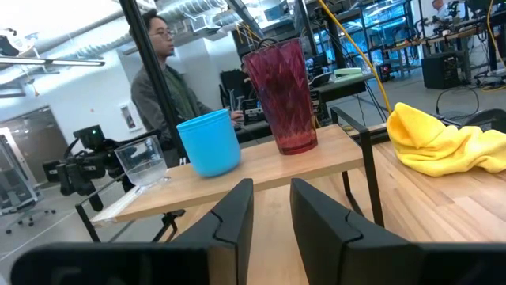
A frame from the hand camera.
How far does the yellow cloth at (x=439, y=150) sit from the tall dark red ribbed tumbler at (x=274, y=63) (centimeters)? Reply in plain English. 42.5 cm or so.
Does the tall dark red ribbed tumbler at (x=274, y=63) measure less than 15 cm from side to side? yes
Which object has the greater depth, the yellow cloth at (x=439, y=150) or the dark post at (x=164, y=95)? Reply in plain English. The dark post is further away.
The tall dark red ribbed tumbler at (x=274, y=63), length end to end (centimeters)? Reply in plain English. Probably 15.8 cm.
